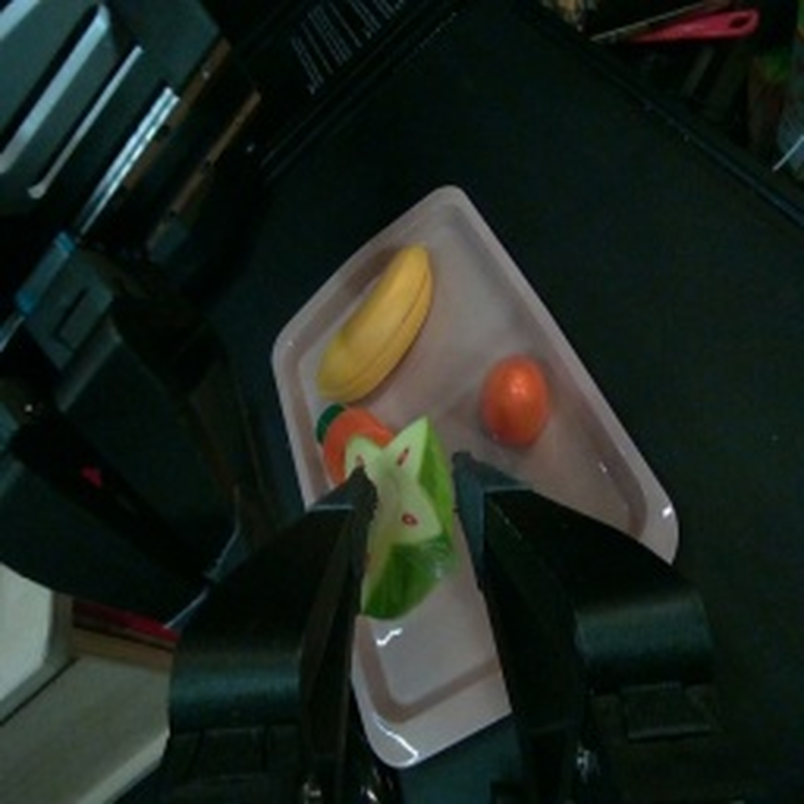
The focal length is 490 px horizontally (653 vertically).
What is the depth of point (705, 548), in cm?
19.4
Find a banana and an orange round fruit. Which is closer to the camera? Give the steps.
Banana: pixel (384, 315), depth ≈ 26.9 cm
Orange round fruit: pixel (519, 400), depth ≈ 21.9 cm
Comparison: 21.9 < 26.9
Answer: orange round fruit
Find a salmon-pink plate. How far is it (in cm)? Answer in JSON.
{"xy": [588, 478], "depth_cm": 22.0}
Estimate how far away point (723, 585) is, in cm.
18.7
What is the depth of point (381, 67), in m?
0.400
